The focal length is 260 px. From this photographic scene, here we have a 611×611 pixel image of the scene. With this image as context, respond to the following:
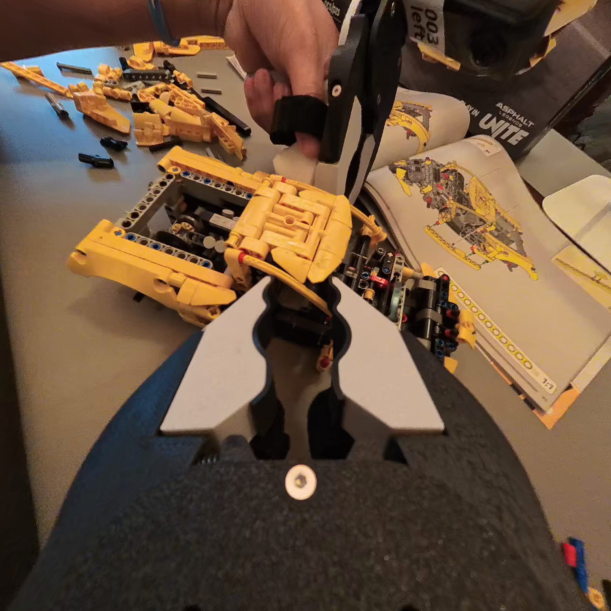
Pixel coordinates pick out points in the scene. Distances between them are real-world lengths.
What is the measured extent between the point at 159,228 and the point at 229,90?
22.5 centimetres

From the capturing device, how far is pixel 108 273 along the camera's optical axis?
14.7cm

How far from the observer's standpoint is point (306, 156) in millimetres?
182

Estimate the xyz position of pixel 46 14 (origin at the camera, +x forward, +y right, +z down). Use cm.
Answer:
(16.5, -16.7, -18.8)

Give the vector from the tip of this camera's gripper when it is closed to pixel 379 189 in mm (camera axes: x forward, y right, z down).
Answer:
(82, 69, -91)

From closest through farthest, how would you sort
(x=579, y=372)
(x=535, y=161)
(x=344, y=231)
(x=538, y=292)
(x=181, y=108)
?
(x=344, y=231)
(x=579, y=372)
(x=538, y=292)
(x=181, y=108)
(x=535, y=161)

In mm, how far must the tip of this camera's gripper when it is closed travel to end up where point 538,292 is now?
237

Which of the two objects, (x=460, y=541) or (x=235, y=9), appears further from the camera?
(x=235, y=9)

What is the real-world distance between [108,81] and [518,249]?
18.33 inches

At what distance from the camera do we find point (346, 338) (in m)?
0.09

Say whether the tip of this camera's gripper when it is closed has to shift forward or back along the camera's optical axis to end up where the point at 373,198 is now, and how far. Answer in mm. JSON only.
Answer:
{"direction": "forward", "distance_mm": 79}

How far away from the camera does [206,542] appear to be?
0.04 m

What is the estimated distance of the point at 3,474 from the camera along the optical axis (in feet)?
0.41

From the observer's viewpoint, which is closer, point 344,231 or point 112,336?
point 344,231

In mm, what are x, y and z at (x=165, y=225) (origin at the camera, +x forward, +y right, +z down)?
(211, -115, -66)

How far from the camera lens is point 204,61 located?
330mm

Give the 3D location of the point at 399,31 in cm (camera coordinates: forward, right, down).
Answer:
(17.3, 6.3, -18.5)

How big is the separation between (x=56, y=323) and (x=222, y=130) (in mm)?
216

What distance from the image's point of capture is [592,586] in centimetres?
14.9

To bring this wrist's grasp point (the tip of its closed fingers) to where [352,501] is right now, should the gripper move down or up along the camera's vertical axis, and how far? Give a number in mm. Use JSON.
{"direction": "down", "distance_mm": 51}

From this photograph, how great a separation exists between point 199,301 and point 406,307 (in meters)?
0.14

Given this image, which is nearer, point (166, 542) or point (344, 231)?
point (166, 542)

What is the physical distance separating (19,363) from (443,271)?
0.32 metres

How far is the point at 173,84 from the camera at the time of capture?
28.6 centimetres

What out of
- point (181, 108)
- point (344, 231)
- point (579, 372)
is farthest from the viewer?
point (181, 108)

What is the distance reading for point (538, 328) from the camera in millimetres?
223

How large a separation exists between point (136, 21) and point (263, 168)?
126 millimetres
